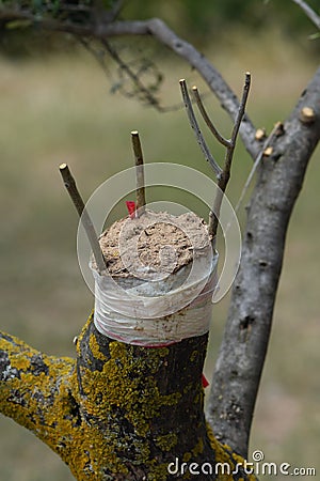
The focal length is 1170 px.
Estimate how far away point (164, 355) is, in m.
1.033
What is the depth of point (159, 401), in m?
1.059
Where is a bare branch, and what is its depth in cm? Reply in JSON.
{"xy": [227, 163], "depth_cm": 102.2}
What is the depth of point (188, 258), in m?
1.017
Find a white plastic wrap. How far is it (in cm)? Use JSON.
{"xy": [157, 305], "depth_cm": 101.1}
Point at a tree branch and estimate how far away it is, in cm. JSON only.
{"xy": [83, 215], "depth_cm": 100.1}
